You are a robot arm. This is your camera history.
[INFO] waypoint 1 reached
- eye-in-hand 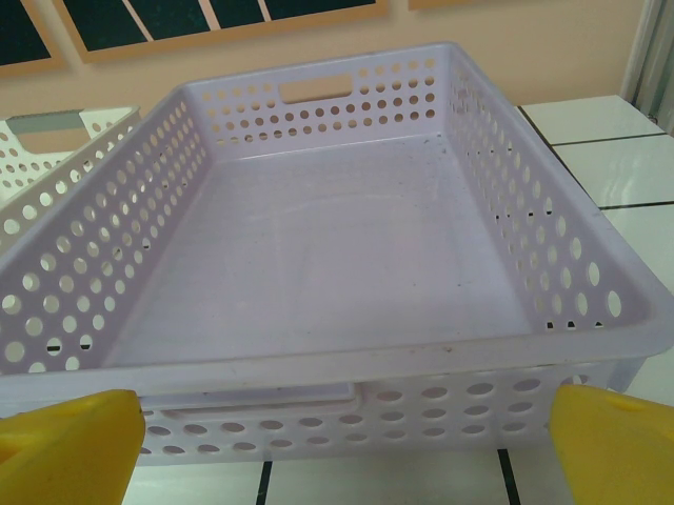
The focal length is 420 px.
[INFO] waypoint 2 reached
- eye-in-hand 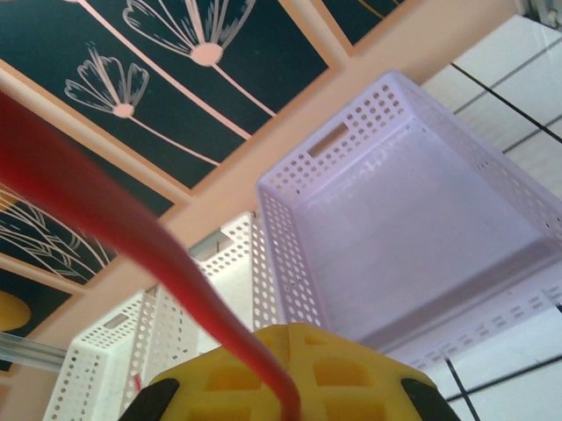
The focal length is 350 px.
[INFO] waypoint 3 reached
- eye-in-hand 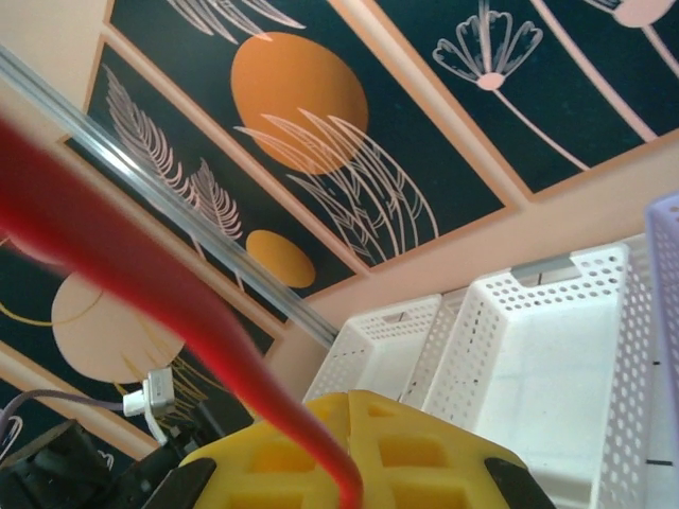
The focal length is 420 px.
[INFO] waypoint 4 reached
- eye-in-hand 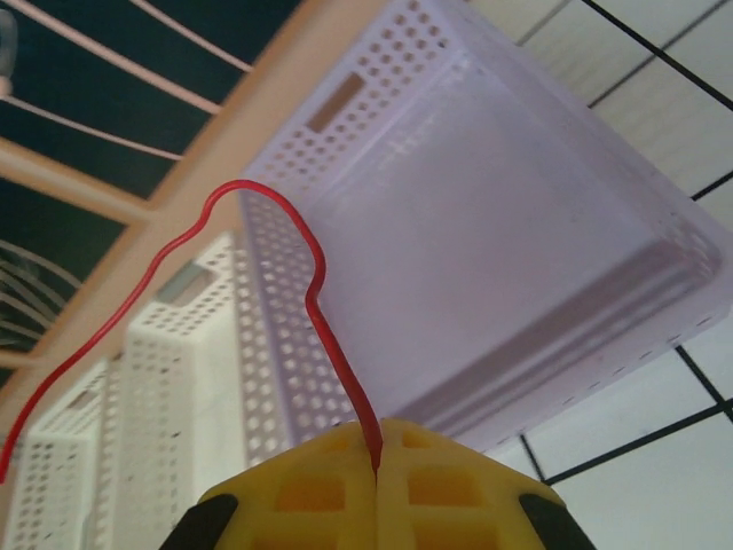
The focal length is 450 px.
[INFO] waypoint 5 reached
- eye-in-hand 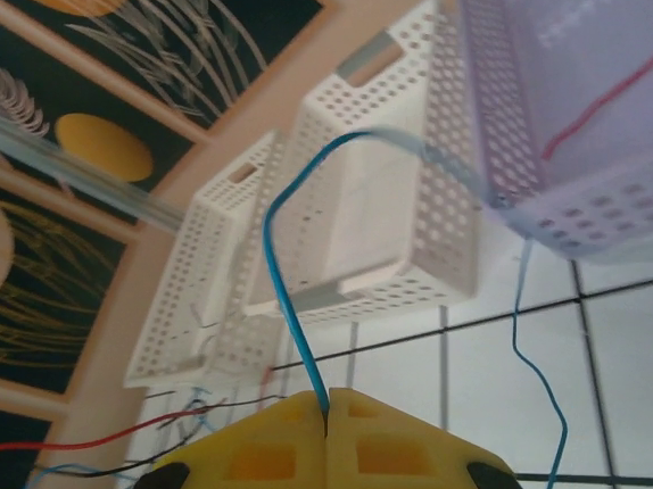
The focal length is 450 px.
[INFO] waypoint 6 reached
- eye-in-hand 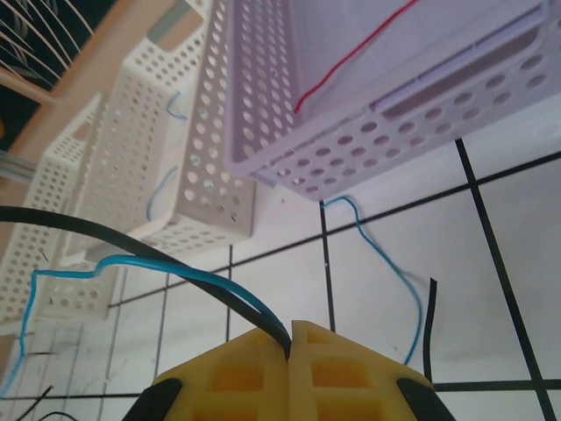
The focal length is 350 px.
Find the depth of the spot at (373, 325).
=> approx. 20.2 cm
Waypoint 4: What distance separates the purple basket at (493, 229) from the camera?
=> approx. 33.1 cm
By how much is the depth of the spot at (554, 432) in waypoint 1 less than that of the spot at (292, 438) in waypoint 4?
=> 19.7 cm
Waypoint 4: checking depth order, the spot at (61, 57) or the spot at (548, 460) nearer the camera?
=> the spot at (548, 460)
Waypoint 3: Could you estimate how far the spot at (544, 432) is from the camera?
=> approx. 44.7 cm
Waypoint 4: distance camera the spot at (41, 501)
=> approx. 62.1 cm
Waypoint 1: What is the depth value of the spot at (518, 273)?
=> approx. 22.6 cm
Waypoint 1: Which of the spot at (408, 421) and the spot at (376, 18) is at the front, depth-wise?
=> the spot at (408, 421)
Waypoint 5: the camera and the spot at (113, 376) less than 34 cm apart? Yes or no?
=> no
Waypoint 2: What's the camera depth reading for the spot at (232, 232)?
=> approx. 53.1 cm
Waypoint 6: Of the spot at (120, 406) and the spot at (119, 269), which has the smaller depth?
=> the spot at (120, 406)
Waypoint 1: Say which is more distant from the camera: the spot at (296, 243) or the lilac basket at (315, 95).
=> the lilac basket at (315, 95)
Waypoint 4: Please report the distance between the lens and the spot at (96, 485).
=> approx. 46.0 cm
